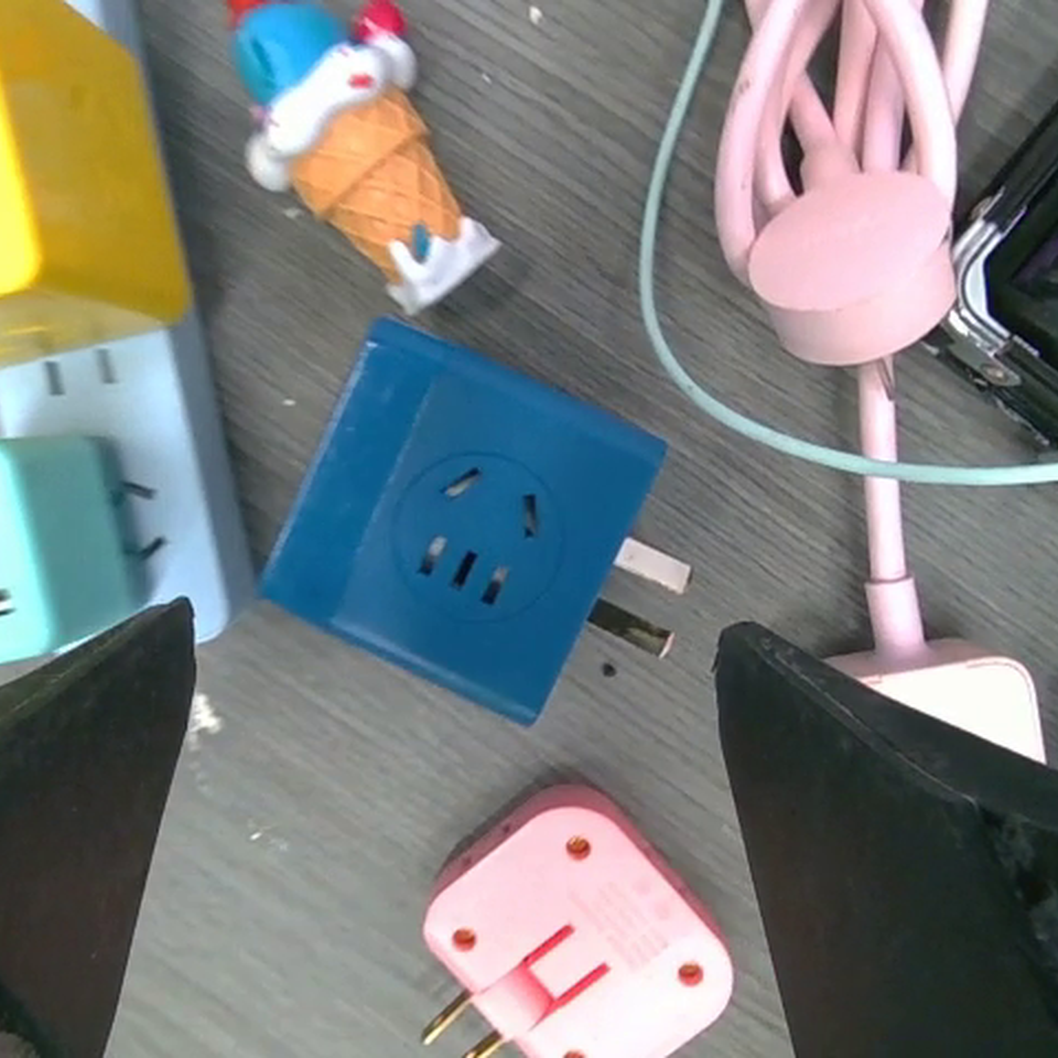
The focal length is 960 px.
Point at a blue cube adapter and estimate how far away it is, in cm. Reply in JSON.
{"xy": [468, 538], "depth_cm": 17.3}
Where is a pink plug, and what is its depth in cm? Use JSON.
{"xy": [578, 929], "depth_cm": 22.4}
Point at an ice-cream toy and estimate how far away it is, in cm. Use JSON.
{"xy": [360, 146], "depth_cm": 19.4}
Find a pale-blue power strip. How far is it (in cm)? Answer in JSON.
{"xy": [159, 444], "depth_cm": 21.0}
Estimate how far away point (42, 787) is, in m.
0.099
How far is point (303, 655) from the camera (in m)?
0.240
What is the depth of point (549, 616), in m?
0.173
